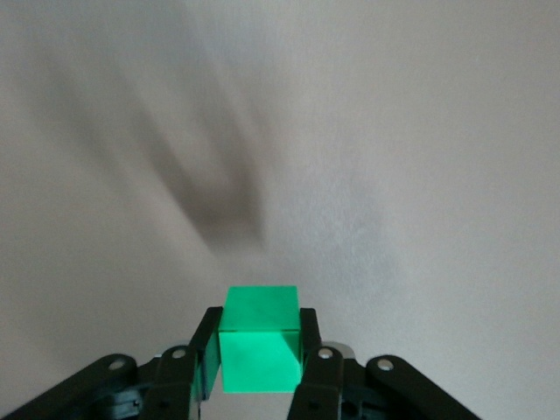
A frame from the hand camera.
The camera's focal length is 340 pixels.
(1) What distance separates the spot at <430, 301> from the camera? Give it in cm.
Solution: 24.4 cm.
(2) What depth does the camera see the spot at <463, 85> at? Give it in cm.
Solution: 18.3 cm.
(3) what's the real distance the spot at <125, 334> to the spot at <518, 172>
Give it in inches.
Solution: 11.2 in.
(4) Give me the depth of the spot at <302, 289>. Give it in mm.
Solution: 235 mm.
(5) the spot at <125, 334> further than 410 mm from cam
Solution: No.
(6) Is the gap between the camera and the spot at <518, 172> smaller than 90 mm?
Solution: No.
